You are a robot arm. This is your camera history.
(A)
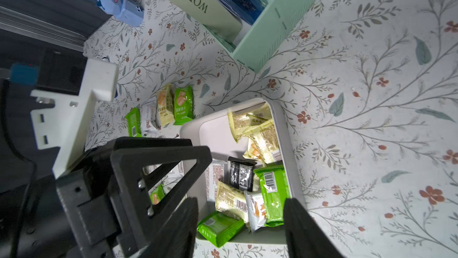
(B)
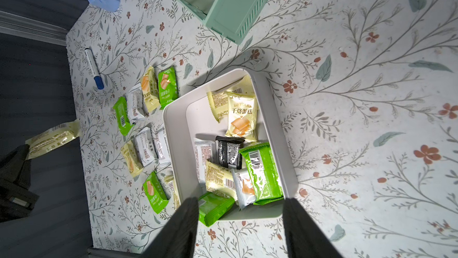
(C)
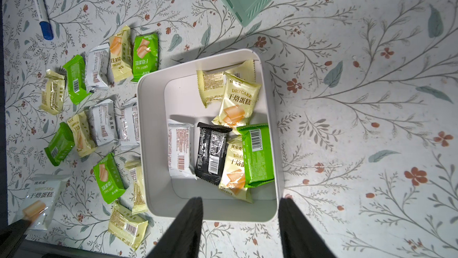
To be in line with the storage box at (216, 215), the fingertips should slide 34 millimetres to the left.
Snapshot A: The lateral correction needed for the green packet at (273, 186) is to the right.
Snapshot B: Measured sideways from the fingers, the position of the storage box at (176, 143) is 123 millimetres to the left.
